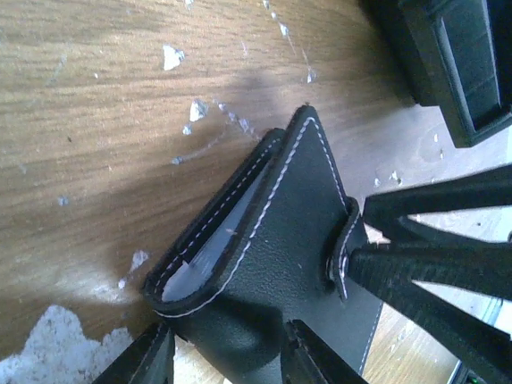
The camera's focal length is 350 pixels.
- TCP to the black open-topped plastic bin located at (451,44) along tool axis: 86 millimetres
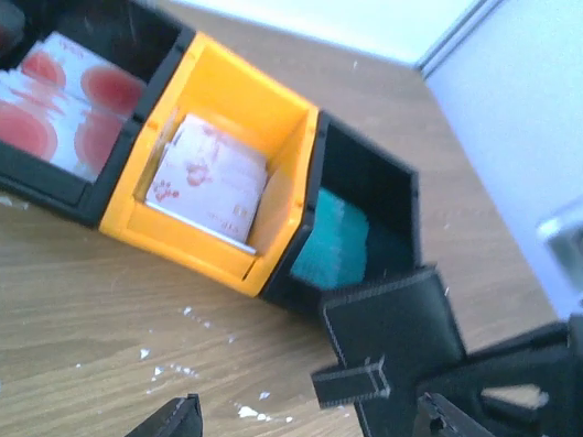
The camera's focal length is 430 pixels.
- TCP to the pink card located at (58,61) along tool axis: 305 millimetres
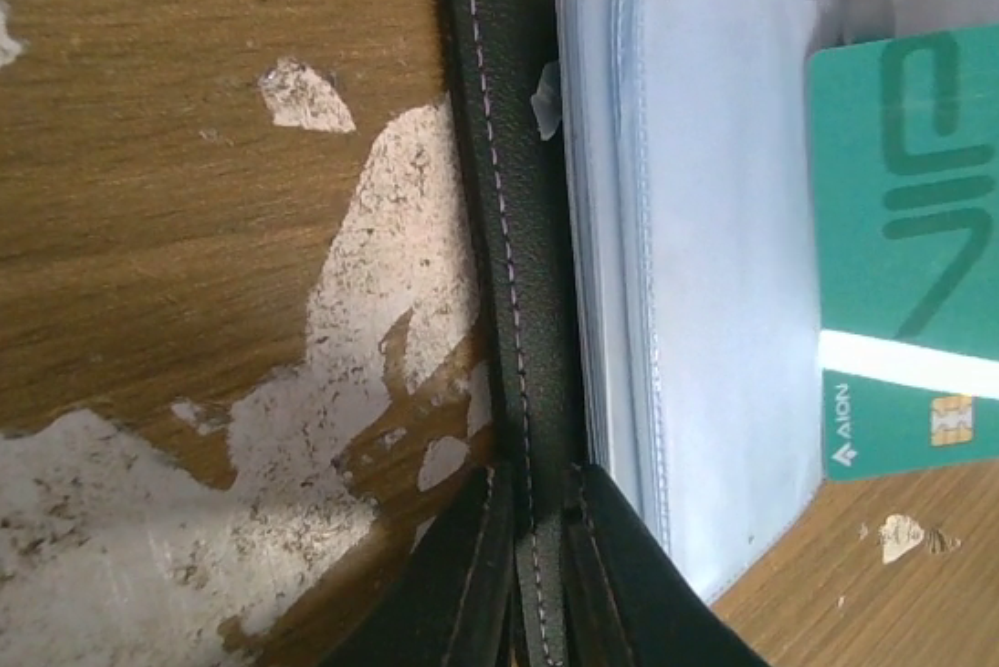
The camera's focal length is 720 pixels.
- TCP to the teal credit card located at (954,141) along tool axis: 48 millimetres
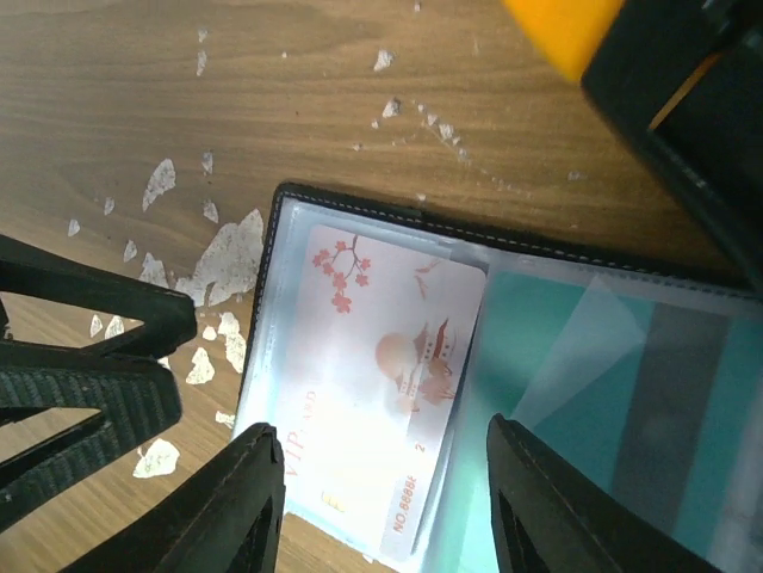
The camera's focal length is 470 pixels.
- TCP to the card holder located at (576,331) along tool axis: 14 millimetres
